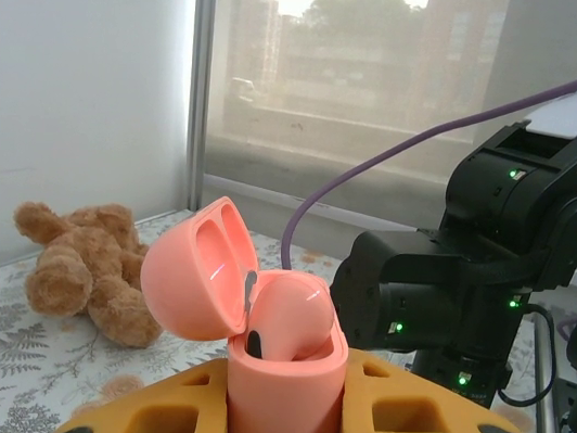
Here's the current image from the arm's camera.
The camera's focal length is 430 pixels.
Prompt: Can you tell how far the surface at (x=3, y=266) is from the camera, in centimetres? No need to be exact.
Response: 61 centimetres

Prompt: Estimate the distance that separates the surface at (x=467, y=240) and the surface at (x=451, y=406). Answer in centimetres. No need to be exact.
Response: 24 centimetres

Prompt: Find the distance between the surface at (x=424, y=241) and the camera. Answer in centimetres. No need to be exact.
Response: 27 centimetres

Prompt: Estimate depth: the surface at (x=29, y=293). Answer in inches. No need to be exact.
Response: 16 inches

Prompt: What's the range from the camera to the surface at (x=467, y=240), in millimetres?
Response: 285 millimetres

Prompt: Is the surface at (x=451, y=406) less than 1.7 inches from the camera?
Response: no

